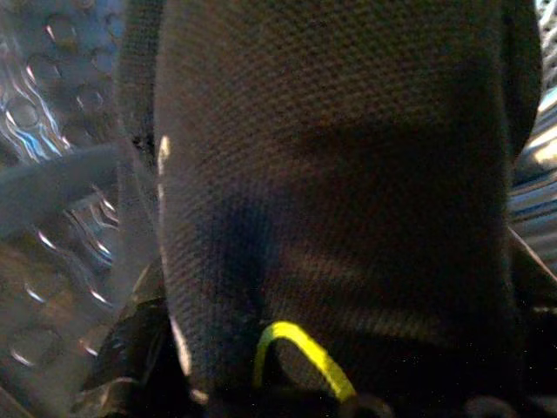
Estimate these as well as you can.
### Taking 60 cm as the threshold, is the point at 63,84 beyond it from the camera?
nope

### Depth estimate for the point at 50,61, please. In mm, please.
About 300 mm.

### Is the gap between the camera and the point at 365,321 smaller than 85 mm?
yep

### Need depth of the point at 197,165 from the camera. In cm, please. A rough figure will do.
Looks like 6 cm.

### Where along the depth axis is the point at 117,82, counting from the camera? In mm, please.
Looks like 71 mm.

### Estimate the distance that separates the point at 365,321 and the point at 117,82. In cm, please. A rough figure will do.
approx 7 cm

